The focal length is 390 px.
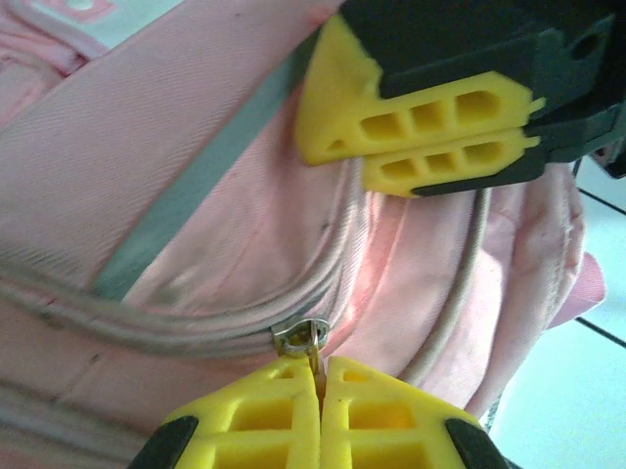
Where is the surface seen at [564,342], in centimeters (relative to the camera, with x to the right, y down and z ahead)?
(15.4, 6.4, 23.2)

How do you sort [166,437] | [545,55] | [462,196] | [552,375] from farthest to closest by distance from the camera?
[552,375] > [462,196] > [545,55] > [166,437]

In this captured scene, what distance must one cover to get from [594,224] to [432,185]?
0.22 meters

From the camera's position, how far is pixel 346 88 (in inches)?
3.84

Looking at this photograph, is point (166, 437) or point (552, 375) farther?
point (552, 375)

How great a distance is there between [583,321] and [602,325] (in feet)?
0.04

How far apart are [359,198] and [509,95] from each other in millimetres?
45

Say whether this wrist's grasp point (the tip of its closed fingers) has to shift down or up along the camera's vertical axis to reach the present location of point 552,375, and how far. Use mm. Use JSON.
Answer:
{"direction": "down", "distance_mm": 47}

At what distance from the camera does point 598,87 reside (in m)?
0.09

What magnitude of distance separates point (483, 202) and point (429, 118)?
0.157 feet

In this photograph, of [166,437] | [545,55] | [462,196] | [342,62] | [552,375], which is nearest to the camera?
[166,437]

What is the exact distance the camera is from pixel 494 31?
0.264 feet

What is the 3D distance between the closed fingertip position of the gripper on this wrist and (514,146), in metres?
0.08

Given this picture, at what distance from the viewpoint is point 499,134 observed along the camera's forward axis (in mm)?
100

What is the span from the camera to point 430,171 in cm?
11.5

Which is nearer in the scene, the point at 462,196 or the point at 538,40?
the point at 538,40

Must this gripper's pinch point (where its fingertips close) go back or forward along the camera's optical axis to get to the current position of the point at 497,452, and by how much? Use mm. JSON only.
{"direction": "back", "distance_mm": 37}

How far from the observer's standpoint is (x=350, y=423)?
2.65 inches

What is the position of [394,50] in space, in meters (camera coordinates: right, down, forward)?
(0.019, -0.043, 0.090)

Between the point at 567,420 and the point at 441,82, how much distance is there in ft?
0.72

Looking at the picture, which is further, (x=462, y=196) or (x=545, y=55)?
(x=462, y=196)

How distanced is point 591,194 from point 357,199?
0.26 meters

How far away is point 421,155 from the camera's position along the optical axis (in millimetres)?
110

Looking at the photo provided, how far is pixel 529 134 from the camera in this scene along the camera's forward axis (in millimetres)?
98

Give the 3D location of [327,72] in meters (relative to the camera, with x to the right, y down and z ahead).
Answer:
(0.004, -0.045, 0.106)

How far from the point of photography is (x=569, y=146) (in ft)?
0.33

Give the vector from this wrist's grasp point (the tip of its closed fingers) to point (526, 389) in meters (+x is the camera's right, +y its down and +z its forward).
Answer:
(0.121, 0.053, 0.124)
